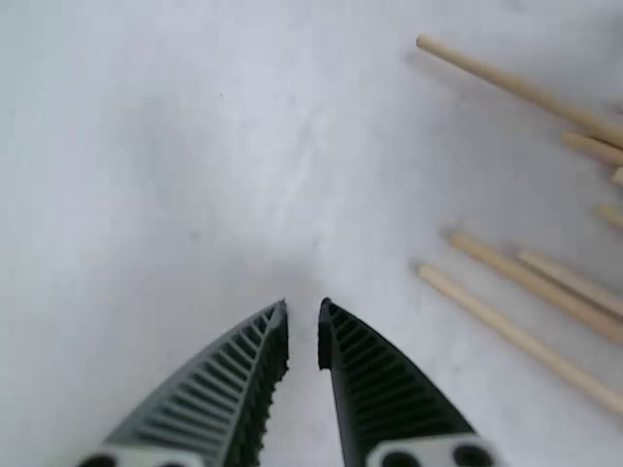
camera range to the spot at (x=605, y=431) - 0.134 m.
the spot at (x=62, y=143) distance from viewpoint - 0.202 m.
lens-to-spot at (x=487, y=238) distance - 0.152 m.
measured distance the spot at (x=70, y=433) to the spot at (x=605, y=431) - 0.190 m.
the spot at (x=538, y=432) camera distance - 0.138 m.
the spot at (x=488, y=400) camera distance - 0.143 m.
